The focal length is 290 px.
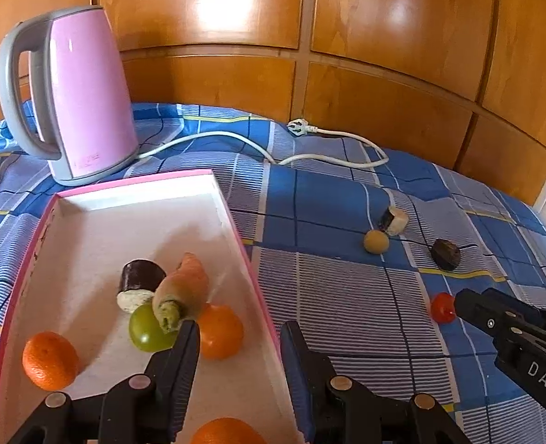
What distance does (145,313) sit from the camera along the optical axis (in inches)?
6.06

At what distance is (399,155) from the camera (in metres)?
0.499

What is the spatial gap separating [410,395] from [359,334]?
65 mm

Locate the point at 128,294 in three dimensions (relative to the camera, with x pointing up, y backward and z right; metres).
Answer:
(-0.047, -0.166, -0.095)

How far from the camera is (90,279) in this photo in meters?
0.203

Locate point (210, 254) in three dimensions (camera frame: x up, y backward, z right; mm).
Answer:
(-28, -246, -55)

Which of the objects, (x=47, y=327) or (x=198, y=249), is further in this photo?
(x=198, y=249)

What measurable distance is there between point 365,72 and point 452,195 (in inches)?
10.62

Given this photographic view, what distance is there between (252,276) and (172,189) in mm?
160

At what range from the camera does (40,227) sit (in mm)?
211

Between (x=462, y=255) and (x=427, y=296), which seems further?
(x=462, y=255)

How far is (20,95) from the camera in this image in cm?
19.3

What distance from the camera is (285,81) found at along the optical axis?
1.556ft

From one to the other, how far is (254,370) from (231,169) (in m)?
0.252

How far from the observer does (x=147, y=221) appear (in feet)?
0.887

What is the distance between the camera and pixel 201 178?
0.989 feet

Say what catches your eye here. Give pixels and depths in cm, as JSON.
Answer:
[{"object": "oranges", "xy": [221, 331], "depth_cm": 15.7}]
